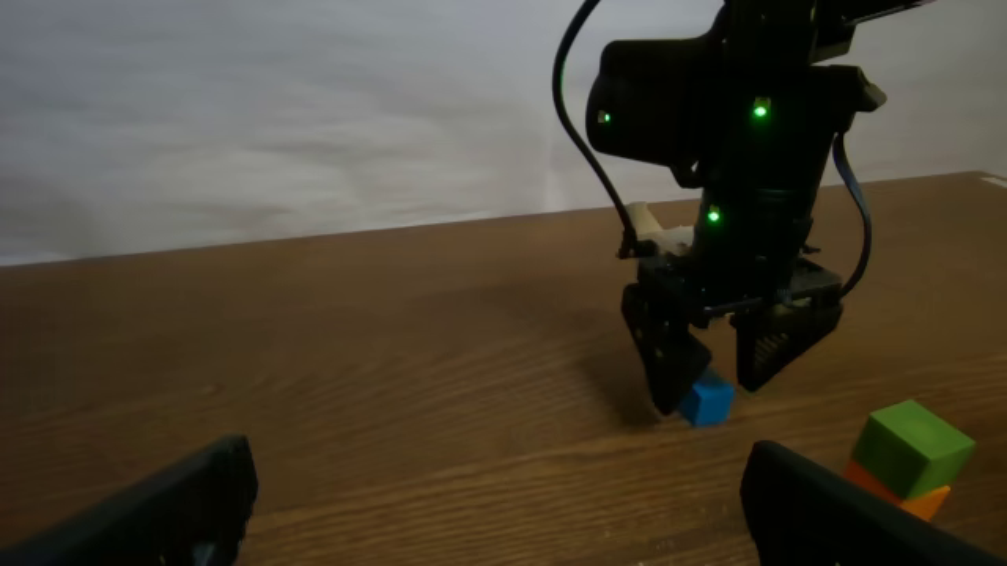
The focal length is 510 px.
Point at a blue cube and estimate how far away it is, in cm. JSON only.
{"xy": [708, 400], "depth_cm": 34.2}
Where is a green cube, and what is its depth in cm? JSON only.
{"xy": [913, 445], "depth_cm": 21.8}
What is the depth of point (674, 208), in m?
0.700
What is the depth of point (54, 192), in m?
0.526
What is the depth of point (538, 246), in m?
0.596
